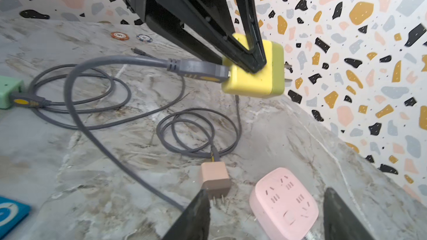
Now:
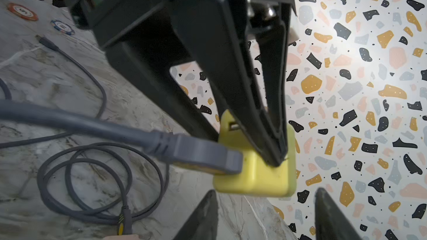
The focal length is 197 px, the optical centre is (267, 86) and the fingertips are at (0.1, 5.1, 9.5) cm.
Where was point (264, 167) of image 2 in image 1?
[245, 74]
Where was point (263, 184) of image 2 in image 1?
[244, 84]
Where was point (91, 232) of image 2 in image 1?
[195, 162]
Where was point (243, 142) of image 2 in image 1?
[228, 61]
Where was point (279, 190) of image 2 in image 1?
[262, 89]
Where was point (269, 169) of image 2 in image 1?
[250, 75]
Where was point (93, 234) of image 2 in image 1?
[197, 163]
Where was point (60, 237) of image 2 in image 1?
[179, 165]
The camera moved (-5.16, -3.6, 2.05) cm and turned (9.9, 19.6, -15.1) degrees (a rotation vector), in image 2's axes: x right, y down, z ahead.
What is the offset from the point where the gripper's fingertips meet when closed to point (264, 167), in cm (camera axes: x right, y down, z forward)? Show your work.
In image 1: (245, 74)
Lens distortion: small
Corrected for the turn = (245, 74) rotated by (-9.9, -19.6, 15.1) degrees = (171, 93)
Parallax in x = 171 − 264 = -93 px
Pixels from centre = 171 − 267 = -96 px
Depth = (focal length × move right − pixels from centre × move ahead) / parallax = (197 × (-5.16) − (-96) × 2.05) / (-93) = (-1016.52 − (-196.8)) / (-93) = -819.72 / (-93) = 8.8 cm
Right of the camera ≈ -0.1 cm
Down from the camera ≈ 3.4 cm
From the fingertips = (right, down, depth) − fingertips = (-0.1, 3.4, 8.8) − (0.1, 5.1, 9.5) = (-0.2, -1.7, -0.7) cm
Between the fingers? maybe
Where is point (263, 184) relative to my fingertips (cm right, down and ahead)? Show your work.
In image 1: (244, 84)
Lens distortion: small
Corrected for the turn = (244, 84) rotated by (-9.9, -19.6, 15.1) degrees = (167, 104)
Parallax in x = 167 − 263 = -96 px
Pixels from centre = 167 − 267 = -100 px
Depth = (focal length × move right − pixels from centre × move ahead) / parallax = (197 × (-5.16) − (-100) × 2.05) / (-96) = (-1016.52 − (-205)) / (-96) = -811.52 / (-96) = 8.5 cm
Right of the camera ≈ -0.2 cm
Down from the camera ≈ 3.9 cm
From the fingertips = (right, down, depth) − fingertips = (-0.2, 3.9, 8.5) − (0.1, 5.1, 9.5) = (-0.3, -1.2, -1.0) cm
Between the fingers? maybe
